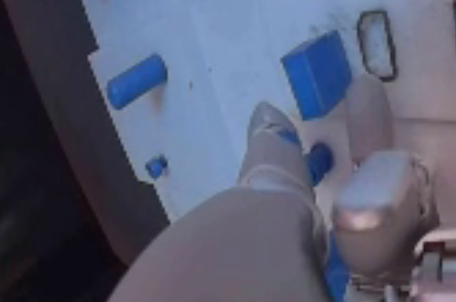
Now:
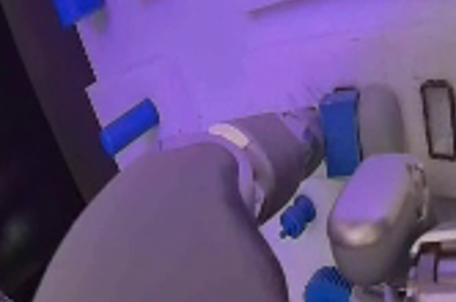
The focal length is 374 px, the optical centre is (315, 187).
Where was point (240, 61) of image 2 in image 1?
[257, 1]
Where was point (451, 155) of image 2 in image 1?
out of view
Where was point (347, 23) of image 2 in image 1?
out of view
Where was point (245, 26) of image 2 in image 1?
out of view
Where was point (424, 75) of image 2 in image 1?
out of view
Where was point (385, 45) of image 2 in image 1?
out of view
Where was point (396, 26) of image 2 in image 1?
out of view
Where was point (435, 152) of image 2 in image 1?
out of view
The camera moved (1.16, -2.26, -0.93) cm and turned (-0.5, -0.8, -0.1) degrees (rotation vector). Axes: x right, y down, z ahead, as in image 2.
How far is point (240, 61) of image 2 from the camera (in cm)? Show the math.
Match in image 1: (257, 1)
Lens distortion: too large to triangulate
Depth by eye ≈ 17.6 cm
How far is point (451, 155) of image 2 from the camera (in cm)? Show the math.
Match in image 1: out of view, so can't triangulate
Depth by eye ≈ 12.6 cm
